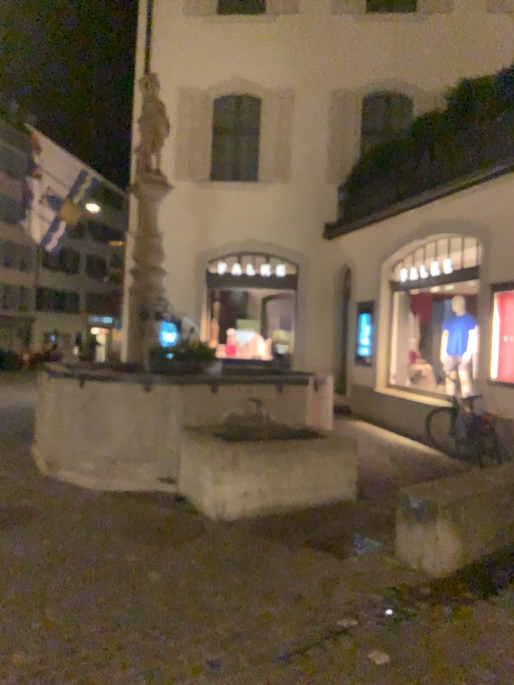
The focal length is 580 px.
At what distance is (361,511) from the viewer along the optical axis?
16.1 ft

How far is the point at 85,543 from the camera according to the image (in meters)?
4.10

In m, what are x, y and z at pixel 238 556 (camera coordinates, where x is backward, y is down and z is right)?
(-4.00, 1.53, -0.12)

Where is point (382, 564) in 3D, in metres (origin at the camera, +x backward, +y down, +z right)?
(-3.89, 1.54, 0.85)

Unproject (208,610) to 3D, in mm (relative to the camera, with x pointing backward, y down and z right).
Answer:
(-3244, 1540, -264)

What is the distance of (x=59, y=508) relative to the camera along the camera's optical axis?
4.66m

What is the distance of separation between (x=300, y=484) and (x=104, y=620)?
2236mm

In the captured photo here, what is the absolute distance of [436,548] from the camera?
12.3ft

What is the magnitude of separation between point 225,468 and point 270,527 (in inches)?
23.7

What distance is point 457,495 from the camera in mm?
3939

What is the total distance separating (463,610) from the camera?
3.30 meters

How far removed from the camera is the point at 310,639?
2957 millimetres

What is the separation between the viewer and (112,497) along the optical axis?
493 cm

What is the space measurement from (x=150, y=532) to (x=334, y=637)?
5.89 ft

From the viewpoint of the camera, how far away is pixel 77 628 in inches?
119
